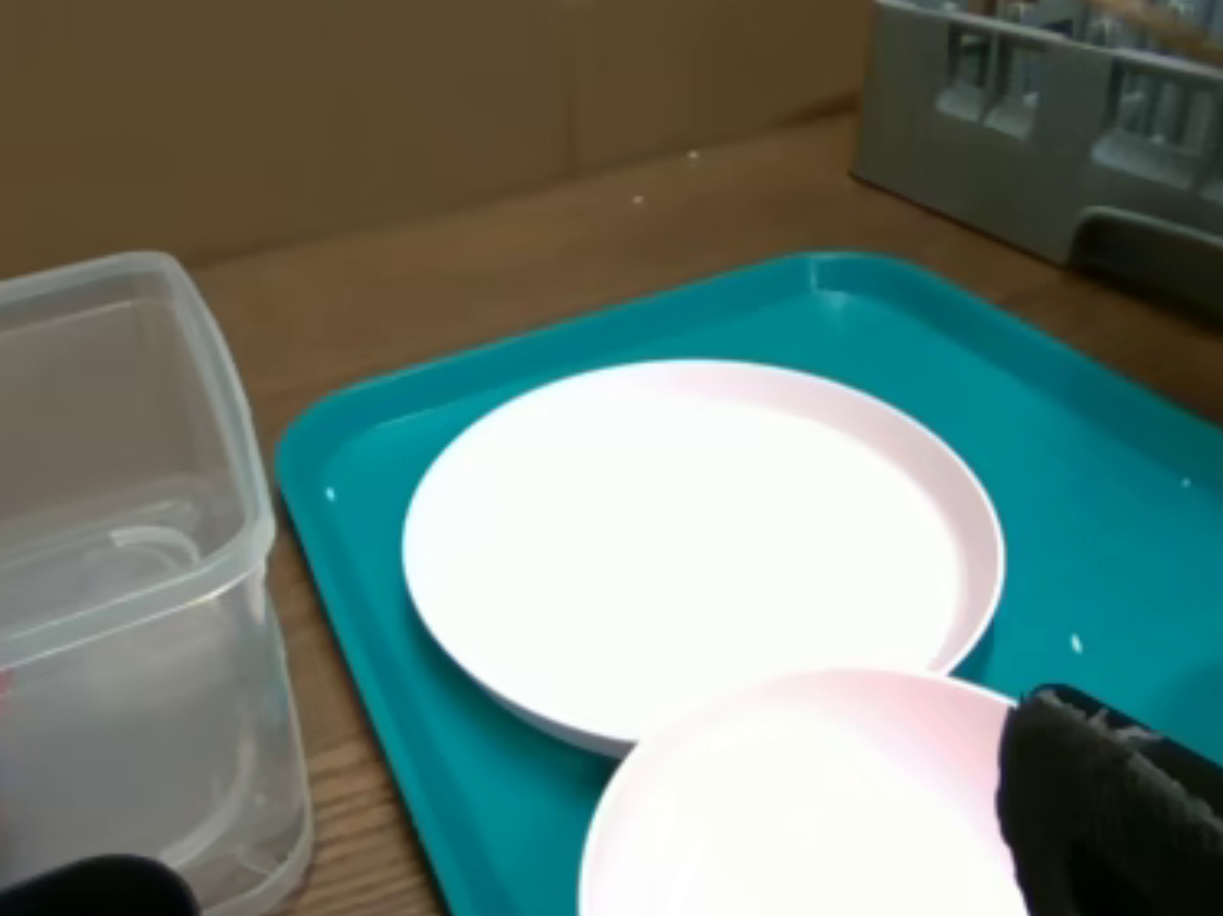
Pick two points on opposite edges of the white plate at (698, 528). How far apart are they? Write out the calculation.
Physical span ≈ 18.3 cm
Opposite edges: (421, 609), (966, 470)
Span in pixels = √((966 − 421)² + (609 − 470)²) = 562 px
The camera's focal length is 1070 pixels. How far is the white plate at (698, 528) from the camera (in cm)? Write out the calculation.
Distance = focal length × physical span ÷ span in pixels = 1070 × 18.3 ÷ 562 = 34.8 cm
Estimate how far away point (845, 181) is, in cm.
62.6
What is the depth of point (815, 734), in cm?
24.3
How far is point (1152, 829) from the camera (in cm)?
7.4
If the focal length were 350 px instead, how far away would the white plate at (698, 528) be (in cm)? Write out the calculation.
Distance = focal length × physical span ÷ span in pixels = 350 × 18.3 ÷ 562 = 11.4 cm
